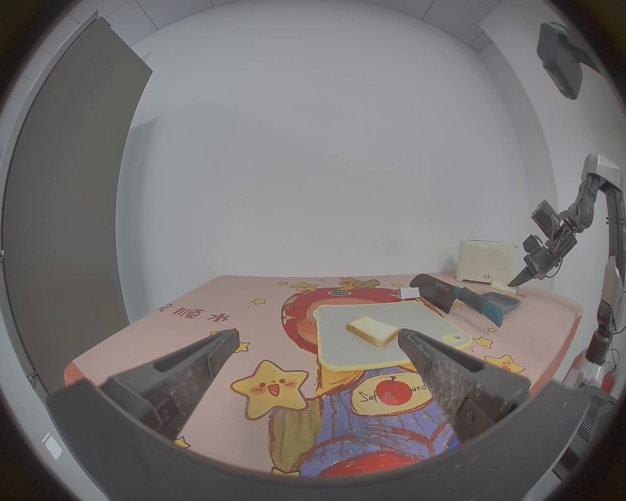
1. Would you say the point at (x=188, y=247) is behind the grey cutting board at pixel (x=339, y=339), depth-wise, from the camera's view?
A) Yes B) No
A
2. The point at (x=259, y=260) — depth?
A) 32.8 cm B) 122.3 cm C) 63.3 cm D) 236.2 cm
C
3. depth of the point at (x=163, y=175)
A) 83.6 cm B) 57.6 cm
B
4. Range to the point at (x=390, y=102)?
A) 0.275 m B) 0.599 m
B
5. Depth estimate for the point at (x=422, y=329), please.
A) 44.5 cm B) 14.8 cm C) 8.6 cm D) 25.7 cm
D
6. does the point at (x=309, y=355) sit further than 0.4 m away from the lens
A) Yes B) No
B
